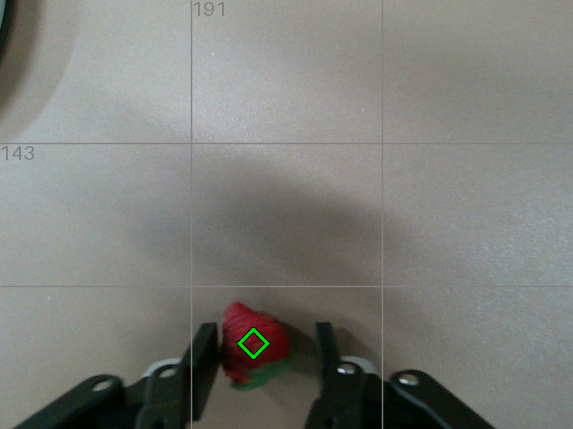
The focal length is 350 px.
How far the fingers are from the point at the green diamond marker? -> 2.4 centimeters
